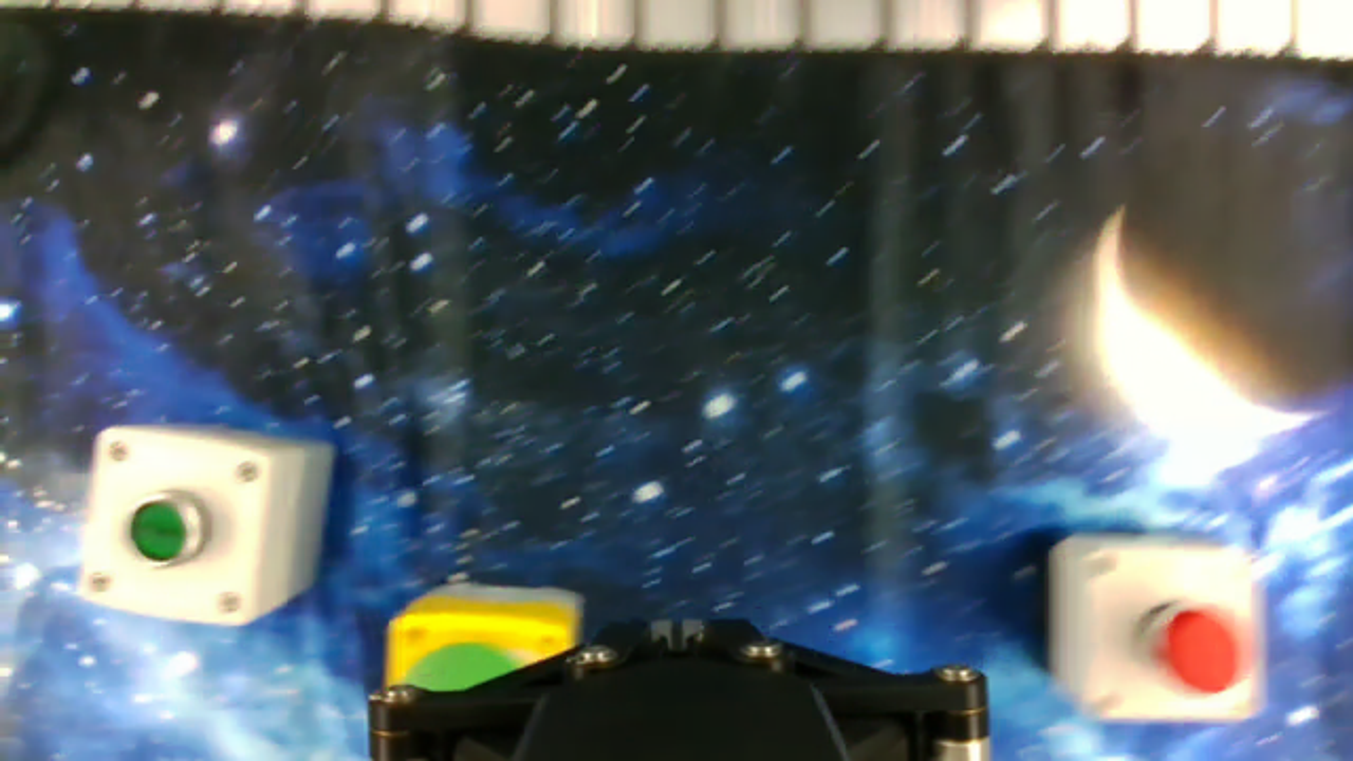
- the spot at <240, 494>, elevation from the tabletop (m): 0.065
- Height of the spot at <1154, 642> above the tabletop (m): 0.051
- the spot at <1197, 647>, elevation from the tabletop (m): 0.061
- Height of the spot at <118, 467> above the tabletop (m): 0.059
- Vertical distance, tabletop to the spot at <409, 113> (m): 0.000
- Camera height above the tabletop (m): 0.420
